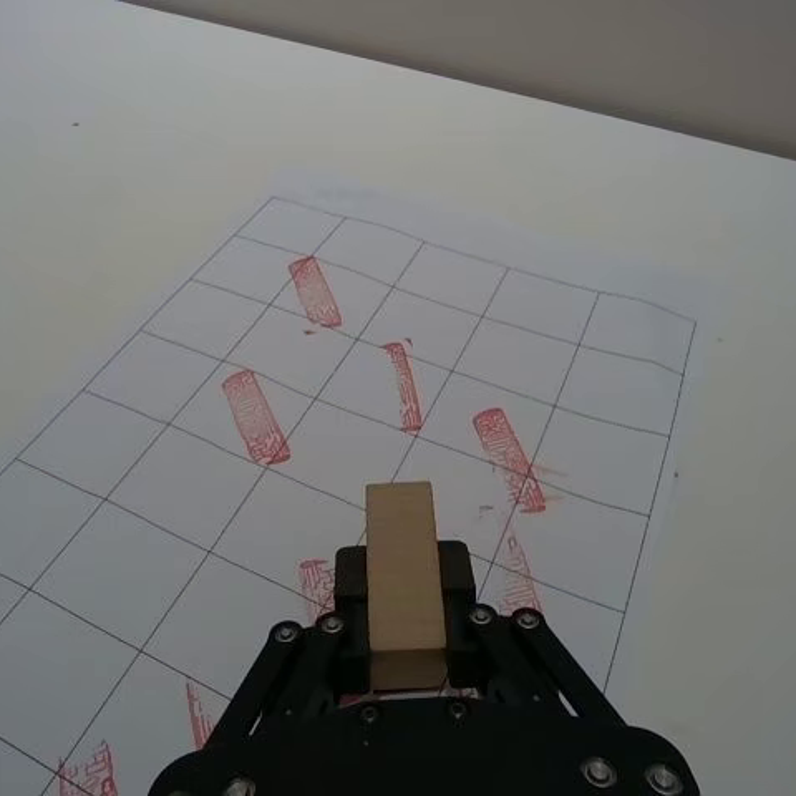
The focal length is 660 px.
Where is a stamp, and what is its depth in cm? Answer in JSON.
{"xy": [403, 572], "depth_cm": 15.5}
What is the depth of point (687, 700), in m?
0.172
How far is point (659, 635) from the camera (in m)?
0.180
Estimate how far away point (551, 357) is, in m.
0.227
